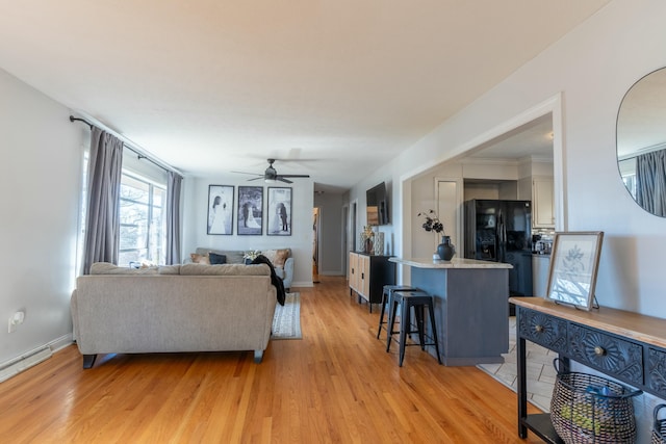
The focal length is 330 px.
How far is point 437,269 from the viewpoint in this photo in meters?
3.12

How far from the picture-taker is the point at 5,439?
181 centimetres

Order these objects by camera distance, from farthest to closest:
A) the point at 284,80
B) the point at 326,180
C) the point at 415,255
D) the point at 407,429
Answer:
1. the point at 326,180
2. the point at 415,255
3. the point at 284,80
4. the point at 407,429

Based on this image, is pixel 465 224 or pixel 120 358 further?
pixel 465 224

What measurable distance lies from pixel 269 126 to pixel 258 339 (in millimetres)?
2287

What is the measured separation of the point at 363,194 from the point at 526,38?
17.3 feet

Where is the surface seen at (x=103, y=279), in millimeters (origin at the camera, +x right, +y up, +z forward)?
(-1944, -485, 2777)

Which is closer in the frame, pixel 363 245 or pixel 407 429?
pixel 407 429

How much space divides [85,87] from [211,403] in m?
2.80

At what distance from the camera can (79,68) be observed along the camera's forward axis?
2.49 m

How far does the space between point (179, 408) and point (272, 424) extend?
26.4 inches

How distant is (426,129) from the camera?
380 cm

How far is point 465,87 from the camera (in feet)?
8.97

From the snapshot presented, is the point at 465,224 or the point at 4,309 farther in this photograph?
the point at 465,224

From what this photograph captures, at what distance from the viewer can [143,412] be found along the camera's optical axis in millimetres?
2098

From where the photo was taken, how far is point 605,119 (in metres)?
1.72

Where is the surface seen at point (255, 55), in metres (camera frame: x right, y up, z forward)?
(-0.54, 1.15, 2.27)

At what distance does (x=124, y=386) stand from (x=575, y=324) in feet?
9.68

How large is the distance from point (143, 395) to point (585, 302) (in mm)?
2788

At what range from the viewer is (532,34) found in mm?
2004

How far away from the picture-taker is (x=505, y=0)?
1716 millimetres

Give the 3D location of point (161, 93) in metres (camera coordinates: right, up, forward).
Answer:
(-1.50, 1.13, 2.88)

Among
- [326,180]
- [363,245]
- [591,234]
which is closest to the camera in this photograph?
[591,234]
